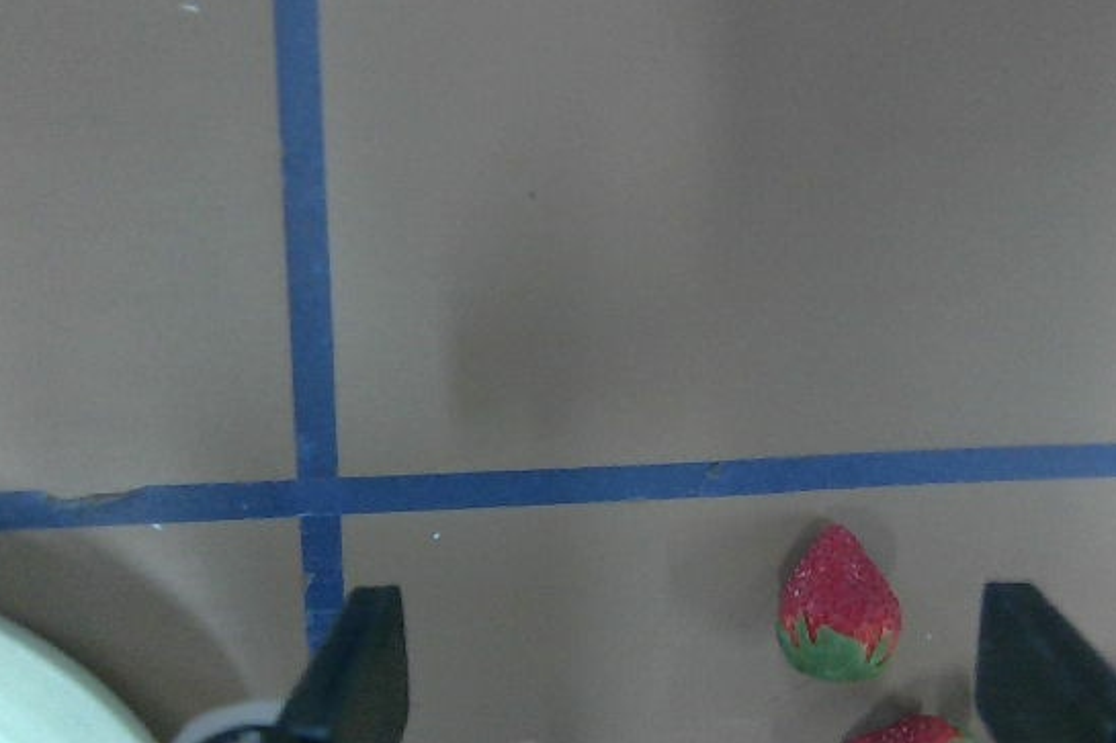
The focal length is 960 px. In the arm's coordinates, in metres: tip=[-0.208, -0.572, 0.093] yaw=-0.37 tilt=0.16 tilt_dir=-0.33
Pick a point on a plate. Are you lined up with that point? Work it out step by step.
Plate: pixel (27, 707)
Spot straight below the gripper: (617, 465)
Gap right in the image ≈ -0.142 m
Gap up in the image ≈ -0.046 m
Image right, in the arm's axes = (cos(yaw), sin(yaw)) = (cos(-0.37), sin(-0.37)) = (0.932, -0.362)
Image up, in the arm's axes = (-sin(yaw), cos(yaw)) = (0.362, 0.932)
Move = gap right · image right + gap up · image up = -0.142 · (0.932, -0.362) + (-0.046) · (0.362, 0.932) = (-0.149, 0.009) m
Target = tip + move = (-0.208, -0.572) + (-0.149, 0.009) = (-0.357, -0.563) m
Length of the move = √((-0.149)² + 0.009²) = 0.149 m
Lined up (within 0.02 m)? 0.149 ≥ 0.02, so no
